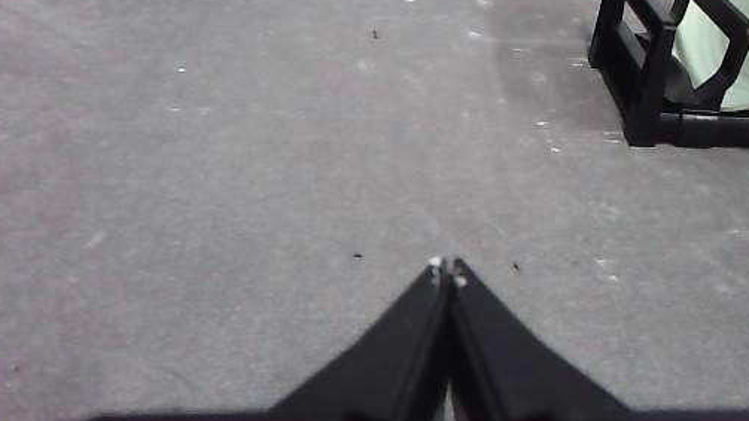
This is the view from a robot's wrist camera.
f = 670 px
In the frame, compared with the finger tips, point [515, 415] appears lower.
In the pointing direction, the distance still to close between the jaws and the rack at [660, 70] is 0.289 metres.
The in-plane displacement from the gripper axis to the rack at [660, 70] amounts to 0.126 metres right and 0.029 metres down.
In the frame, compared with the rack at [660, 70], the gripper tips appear lower.
